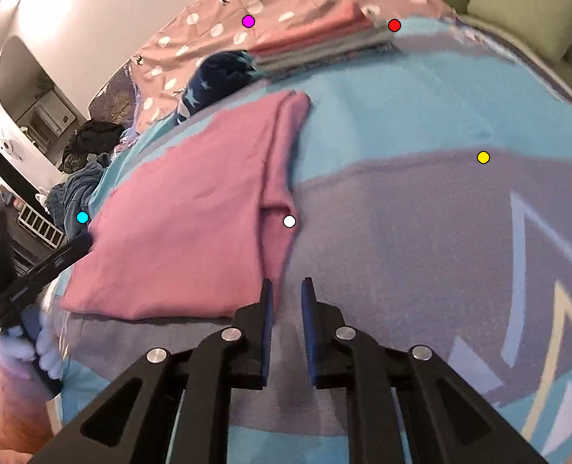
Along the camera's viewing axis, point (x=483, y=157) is 139 mm out.
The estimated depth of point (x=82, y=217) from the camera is 806 mm.
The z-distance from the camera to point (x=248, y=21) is 761 mm.
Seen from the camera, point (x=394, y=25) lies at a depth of 424 mm.
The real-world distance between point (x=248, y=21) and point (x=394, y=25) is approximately 657 mm.
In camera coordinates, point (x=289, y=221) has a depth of 170 mm.
